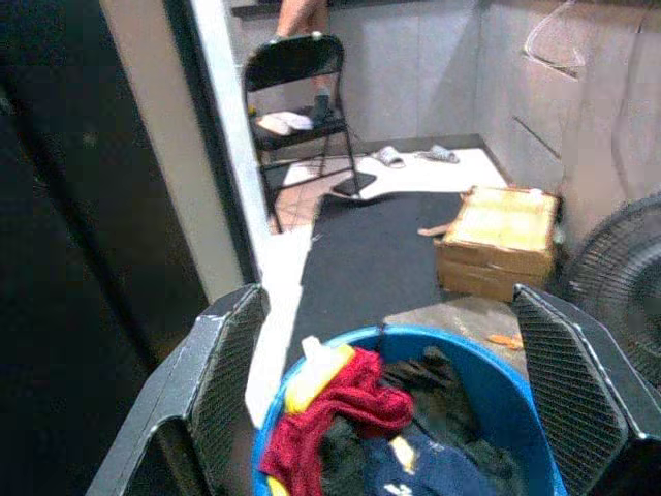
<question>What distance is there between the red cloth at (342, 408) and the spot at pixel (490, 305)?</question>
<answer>About 957 millimetres</answer>
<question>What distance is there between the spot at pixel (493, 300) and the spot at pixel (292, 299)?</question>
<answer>About 629 millimetres</answer>
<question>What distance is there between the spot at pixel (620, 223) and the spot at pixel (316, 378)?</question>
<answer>About 466 millimetres</answer>
